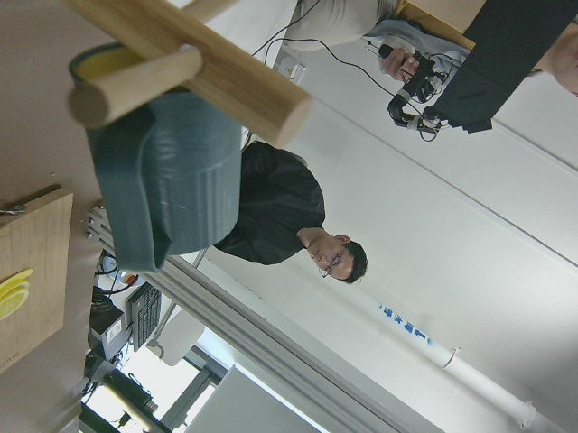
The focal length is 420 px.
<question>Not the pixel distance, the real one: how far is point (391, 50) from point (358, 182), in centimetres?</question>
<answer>154.5</answer>
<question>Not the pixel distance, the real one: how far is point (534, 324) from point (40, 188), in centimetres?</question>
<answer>285.6</answer>
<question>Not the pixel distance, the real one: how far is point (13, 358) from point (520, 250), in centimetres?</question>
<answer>250.3</answer>
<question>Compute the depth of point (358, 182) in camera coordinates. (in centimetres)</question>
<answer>266.4</answer>
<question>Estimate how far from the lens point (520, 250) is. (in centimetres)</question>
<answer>242.7</answer>
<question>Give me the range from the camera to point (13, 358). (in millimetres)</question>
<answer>657</answer>
